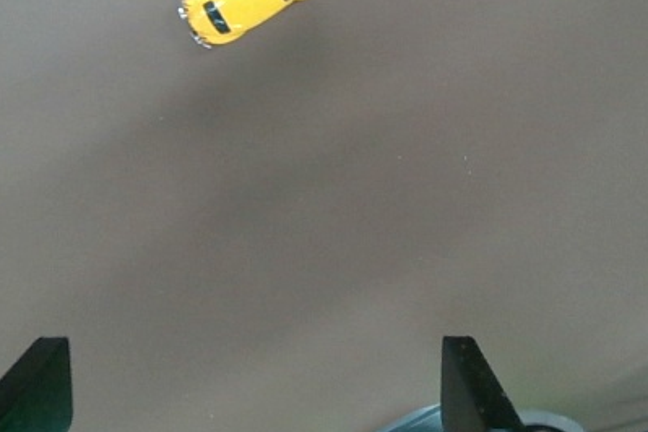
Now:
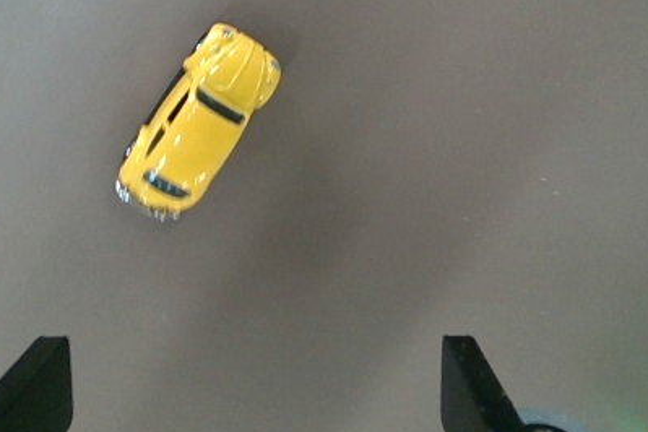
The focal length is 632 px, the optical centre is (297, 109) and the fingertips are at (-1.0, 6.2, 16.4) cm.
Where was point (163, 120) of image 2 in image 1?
out of view
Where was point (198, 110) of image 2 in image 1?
out of view
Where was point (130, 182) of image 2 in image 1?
[190, 6]
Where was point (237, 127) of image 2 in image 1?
[283, 2]
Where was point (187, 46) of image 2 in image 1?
out of view
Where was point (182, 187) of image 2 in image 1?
[227, 25]
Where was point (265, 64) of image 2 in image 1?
out of view
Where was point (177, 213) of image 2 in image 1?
[209, 47]
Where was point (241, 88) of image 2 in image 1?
out of view
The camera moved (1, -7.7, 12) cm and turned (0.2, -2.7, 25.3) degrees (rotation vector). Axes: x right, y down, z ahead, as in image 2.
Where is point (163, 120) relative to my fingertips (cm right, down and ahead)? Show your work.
Same point in image 1: out of view, so can't triangulate
Depth ≈ 32.7 cm
Right of the camera = (x - centre x) · depth / focal length = (163 - 297) · 32.7 / 632 = -6.9 cm
Down from the camera = (y - centre y) · depth / focal length = (120 - 109) · 32.7 / 632 = 0.6 cm
Offset = (right, down, depth) - fingertips = (-6.9, 0.6, 32.7) - (-1.0, 6.2, 16.4) = (-5.9, -5.6, 16.3) cm
Between the fingers? no
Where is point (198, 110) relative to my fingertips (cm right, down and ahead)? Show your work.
Same point in image 1: out of view, so can't triangulate
Depth ≈ 32.2 cm
Right of the camera = (x - centre x) · depth / focal length = (198 - 297) · 32.2 / 632 = -5.0 cm
Down from the camera = (y - centre y) · depth / focal length = (110 - 109) · 32.2 / 632 = 0.1 cm
Offset = (right, down, depth) - fingertips = (-5.0, 0.1, 32.2) - (-1.0, 6.2, 16.4) = (-4.0, -6.1, 15.8) cm
Between the fingers? no
